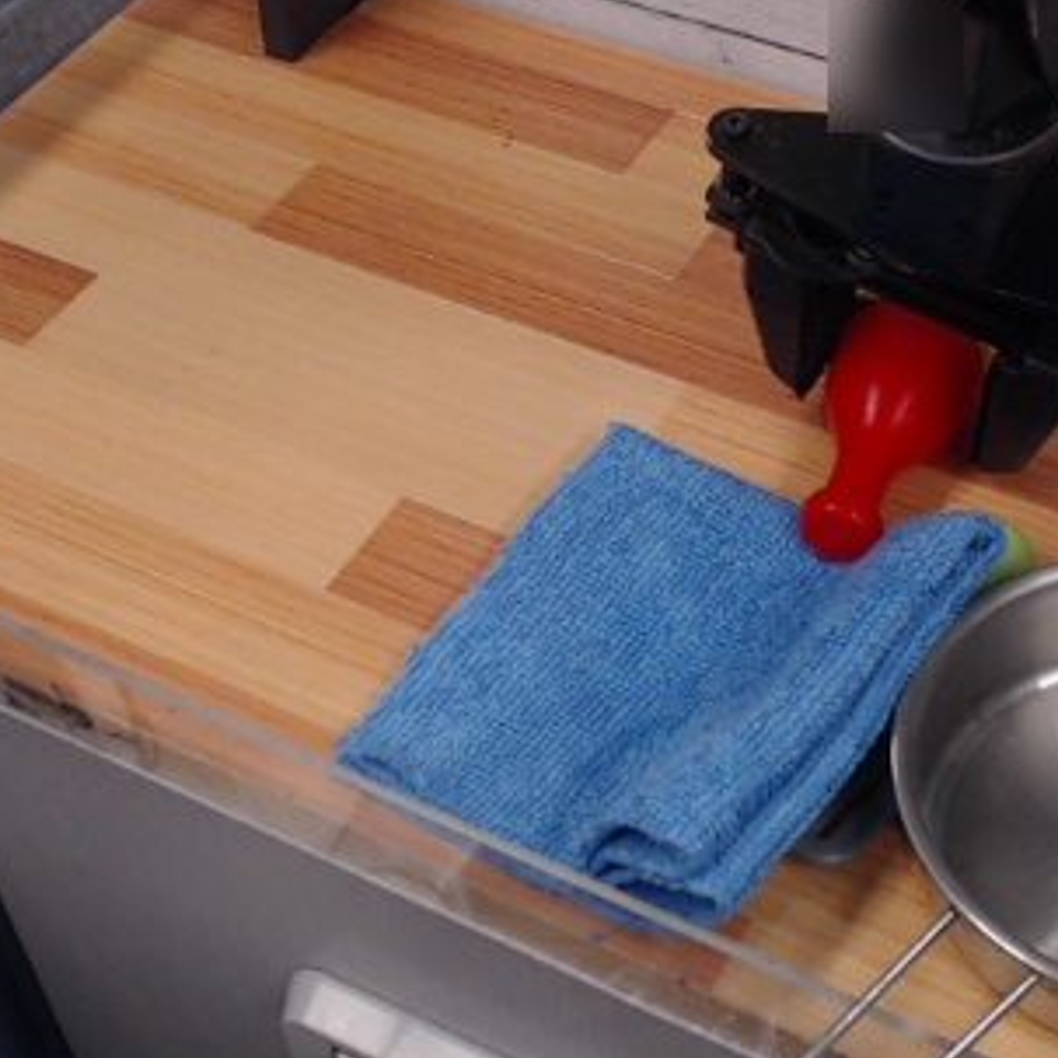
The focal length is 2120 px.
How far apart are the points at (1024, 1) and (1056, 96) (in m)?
0.04
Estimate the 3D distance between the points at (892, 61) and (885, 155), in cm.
2.2
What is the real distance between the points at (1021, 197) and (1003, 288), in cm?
1.8
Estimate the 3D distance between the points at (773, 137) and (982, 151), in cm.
6.9
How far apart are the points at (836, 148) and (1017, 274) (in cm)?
4.6
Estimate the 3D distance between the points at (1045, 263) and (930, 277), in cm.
2.3
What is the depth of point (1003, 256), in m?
0.41
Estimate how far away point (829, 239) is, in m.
0.44
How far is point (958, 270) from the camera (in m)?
0.41
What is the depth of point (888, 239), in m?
0.42
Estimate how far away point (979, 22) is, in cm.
34.8
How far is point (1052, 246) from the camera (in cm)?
41.6
